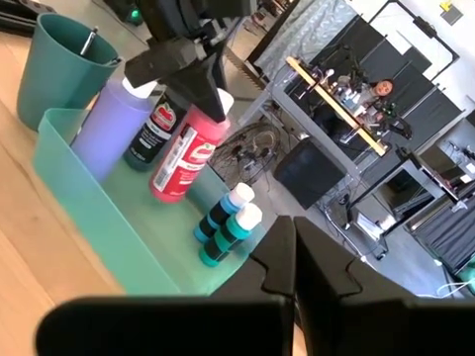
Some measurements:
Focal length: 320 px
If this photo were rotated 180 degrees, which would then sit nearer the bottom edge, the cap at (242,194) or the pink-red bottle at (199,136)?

The pink-red bottle

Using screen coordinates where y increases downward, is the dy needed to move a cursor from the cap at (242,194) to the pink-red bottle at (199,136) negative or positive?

Negative

